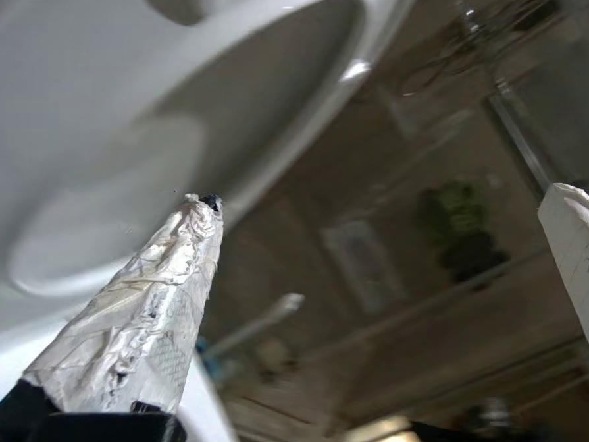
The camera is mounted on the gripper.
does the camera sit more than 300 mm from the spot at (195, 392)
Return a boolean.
true

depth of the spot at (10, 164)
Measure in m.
around 0.218 m

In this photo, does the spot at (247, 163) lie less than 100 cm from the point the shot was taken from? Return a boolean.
true

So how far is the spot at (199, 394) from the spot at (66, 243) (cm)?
around 31.1 cm

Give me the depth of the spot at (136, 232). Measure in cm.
around 41.7 cm

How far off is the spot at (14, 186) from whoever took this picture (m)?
around 0.232 m

